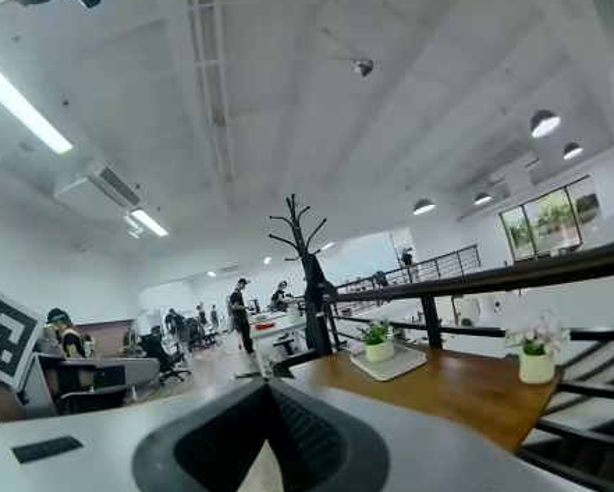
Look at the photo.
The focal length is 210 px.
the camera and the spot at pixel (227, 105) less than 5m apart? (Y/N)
Y.
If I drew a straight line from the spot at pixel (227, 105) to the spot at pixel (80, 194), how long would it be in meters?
2.0
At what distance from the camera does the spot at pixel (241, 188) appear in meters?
4.2
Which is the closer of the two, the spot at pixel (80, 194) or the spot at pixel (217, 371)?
spot at pixel (80, 194)
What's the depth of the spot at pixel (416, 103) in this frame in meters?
3.3
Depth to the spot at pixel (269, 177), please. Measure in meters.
4.2
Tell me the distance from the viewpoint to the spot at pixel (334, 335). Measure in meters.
2.2
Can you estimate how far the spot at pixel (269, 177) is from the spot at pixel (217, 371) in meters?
4.0
